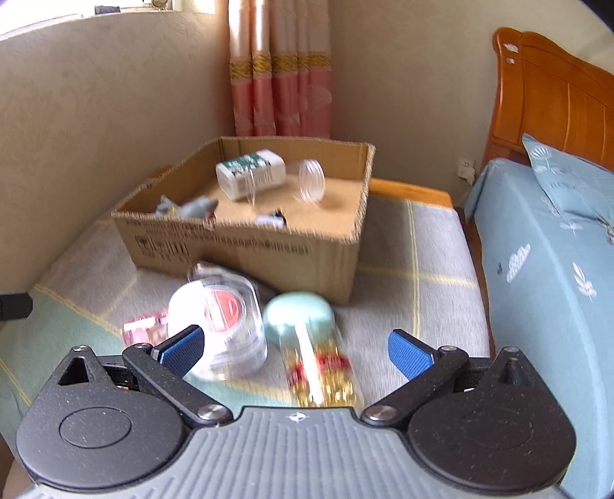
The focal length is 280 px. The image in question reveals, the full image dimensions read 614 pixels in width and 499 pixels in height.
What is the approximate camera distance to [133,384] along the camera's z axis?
79 mm

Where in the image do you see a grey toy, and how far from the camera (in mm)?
(192, 207), 292 mm

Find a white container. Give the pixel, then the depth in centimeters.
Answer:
(251,173), 36.1 centimeters

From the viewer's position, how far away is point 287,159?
42.9 centimetres

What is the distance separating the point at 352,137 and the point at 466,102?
1.927 ft

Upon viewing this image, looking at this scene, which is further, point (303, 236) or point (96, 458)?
point (303, 236)

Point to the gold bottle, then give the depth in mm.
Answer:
(322, 369), 169 mm

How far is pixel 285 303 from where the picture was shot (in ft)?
0.777

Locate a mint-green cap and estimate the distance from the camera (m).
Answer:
[301,315], 0.226 m

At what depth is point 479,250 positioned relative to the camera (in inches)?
37.18

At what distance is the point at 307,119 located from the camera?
903 millimetres

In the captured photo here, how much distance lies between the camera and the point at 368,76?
1056 mm

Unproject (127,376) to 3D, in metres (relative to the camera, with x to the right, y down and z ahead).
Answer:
(-0.057, 0.038, 0.078)

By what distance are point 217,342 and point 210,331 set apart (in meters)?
0.010

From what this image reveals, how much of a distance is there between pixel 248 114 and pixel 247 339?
665mm

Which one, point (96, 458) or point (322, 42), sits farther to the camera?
point (322, 42)

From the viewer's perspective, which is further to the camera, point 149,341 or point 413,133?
point 413,133

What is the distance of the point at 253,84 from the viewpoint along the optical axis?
24.64 inches

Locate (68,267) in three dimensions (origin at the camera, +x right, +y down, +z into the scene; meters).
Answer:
(-0.323, 0.006, 0.308)

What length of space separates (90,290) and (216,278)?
183mm

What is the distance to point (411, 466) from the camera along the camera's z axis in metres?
0.039

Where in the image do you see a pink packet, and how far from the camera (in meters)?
(144,330), 0.215 meters

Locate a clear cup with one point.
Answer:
(311, 184)
